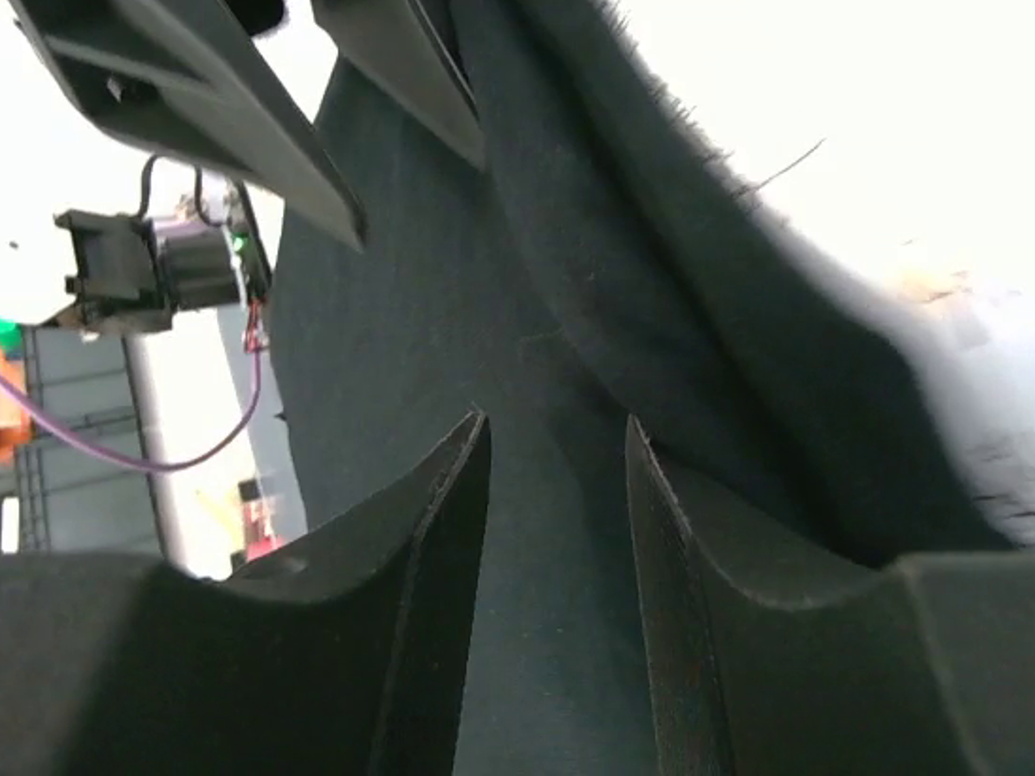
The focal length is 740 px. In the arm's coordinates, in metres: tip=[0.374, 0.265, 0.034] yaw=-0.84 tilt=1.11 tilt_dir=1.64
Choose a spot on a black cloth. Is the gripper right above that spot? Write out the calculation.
Black cloth: pixel (575, 286)
Spot straight below the gripper: (590, 418)
Offset right in the picture ~ 0.000 m
Offset up in the picture ~ 0.028 m
Picture right, in the arm's axes = (cos(yaw), sin(yaw)) = (cos(-0.84), sin(-0.84)) = (0.667, -0.745)
Picture up, in the arm's axes = (-sin(yaw), cos(yaw)) = (0.745, 0.667)
Move = offset right * picture right + offset up * picture up = 0.000 * (0.667, -0.745) + 0.028 * (0.745, 0.667) = (0.021, 0.019) m
New position = tip + move = (0.374, 0.265) + (0.021, 0.019) = (0.395, 0.284) m
Distance to move = sqrt(0.021**2 + 0.019**2) = 0.028 m
Lined up (within 0.02 m)? 0.028 >= 0.02, so no
